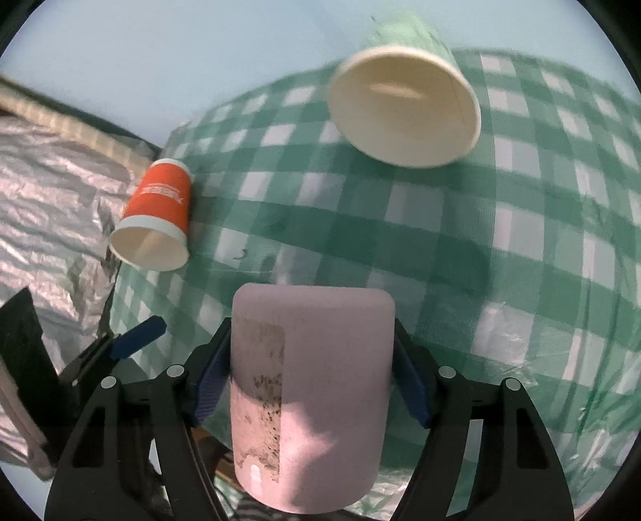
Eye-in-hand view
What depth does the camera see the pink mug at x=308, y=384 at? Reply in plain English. It's about 7.7cm away.
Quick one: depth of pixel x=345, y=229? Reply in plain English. About 16.0cm.
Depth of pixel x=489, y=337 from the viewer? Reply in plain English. Its depth is about 10.3cm.
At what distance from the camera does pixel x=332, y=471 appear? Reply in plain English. Maybe 7.1cm.
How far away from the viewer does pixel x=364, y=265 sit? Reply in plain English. Pixel x=364, y=265 sits about 14.8cm away.
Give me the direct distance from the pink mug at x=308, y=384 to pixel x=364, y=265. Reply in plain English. About 8.8cm, straight-line.
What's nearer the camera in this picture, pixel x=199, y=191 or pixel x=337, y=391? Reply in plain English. I'd say pixel x=337, y=391.
